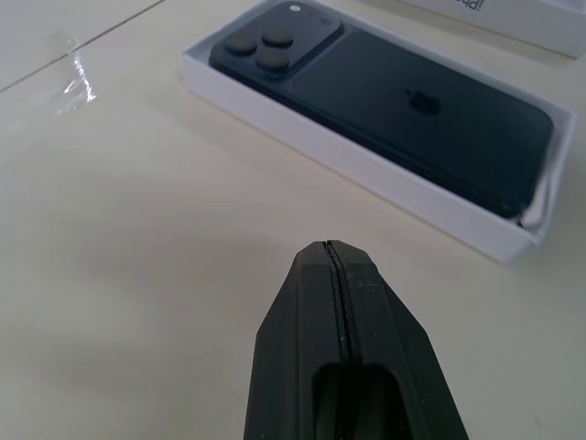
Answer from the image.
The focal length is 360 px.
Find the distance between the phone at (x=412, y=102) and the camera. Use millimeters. 170 mm
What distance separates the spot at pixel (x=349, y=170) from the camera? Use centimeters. 17 cm
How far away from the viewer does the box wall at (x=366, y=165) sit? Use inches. 6 in
